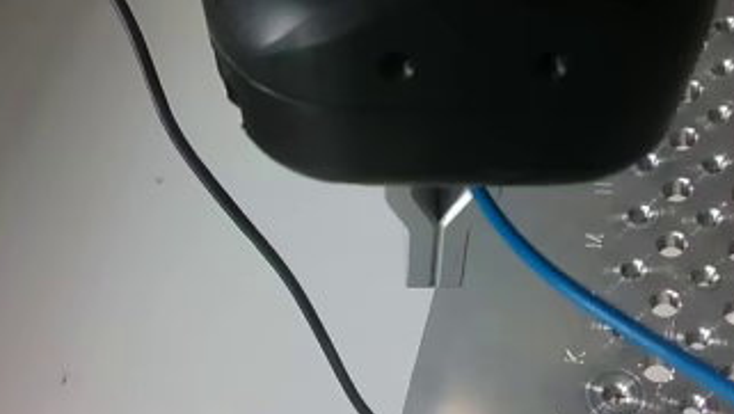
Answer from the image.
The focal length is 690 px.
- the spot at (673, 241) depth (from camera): 21.5 centimeters
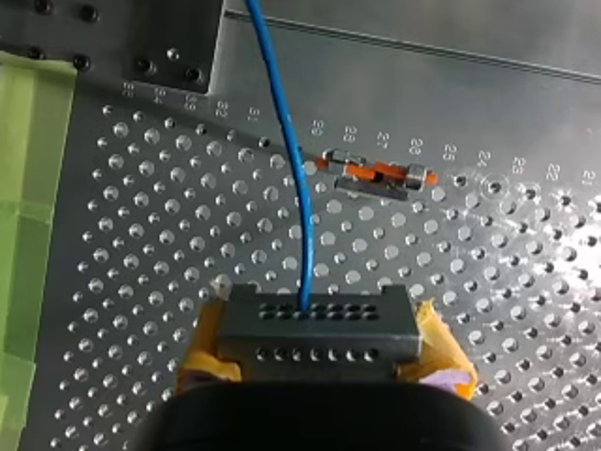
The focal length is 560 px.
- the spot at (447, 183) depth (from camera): 33.6 centimeters
